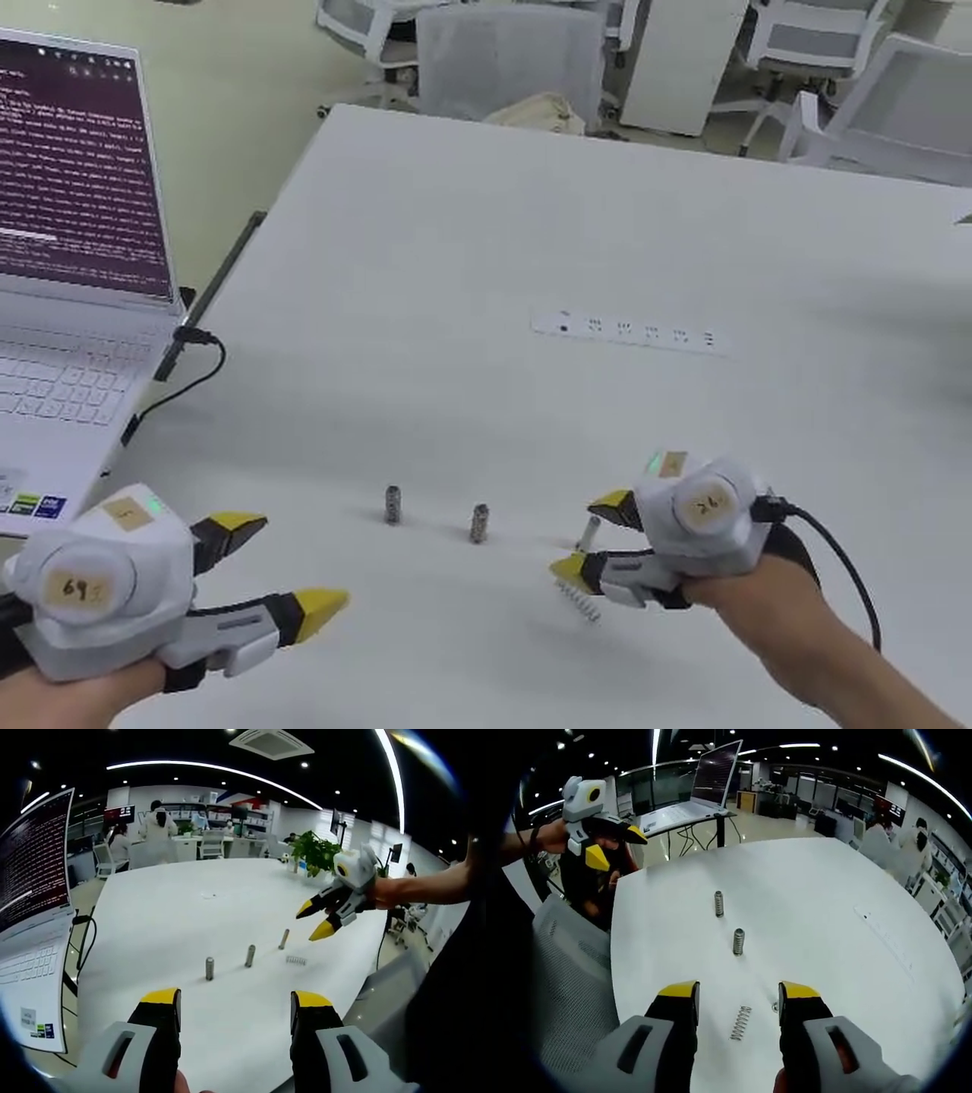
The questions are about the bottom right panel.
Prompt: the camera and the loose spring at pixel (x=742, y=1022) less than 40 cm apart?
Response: yes

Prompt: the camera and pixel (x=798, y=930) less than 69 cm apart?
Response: yes

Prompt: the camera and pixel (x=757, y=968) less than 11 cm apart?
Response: no

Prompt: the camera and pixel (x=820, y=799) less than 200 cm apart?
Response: no

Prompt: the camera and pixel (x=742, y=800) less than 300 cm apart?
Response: no

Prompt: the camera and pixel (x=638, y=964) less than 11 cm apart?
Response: no

